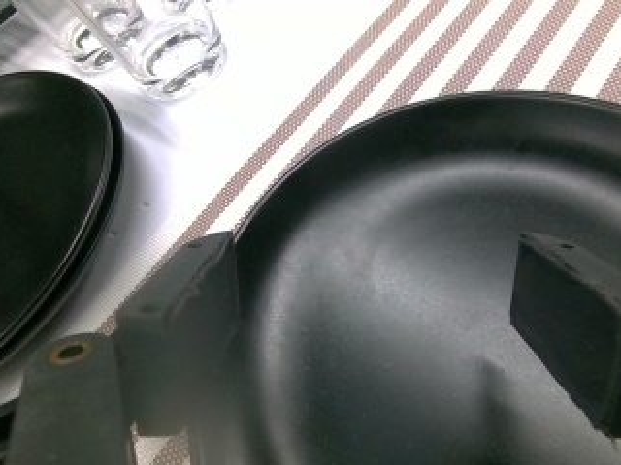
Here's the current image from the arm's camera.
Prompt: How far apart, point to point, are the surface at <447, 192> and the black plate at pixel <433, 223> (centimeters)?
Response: About 1.6 cm.

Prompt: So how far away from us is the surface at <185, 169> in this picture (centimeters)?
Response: The camera is 24.5 cm from the surface at <185, 169>.

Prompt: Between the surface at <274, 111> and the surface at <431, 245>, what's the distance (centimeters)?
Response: Somewhere around 12.8 cm.

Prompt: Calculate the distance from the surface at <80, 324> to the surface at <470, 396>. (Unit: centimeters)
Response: Around 18.3 cm.

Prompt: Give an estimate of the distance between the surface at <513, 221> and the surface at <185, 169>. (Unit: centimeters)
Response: Straight line: 17.5 cm.

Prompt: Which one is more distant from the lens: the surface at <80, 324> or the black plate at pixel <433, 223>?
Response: My answer is the surface at <80, 324>.

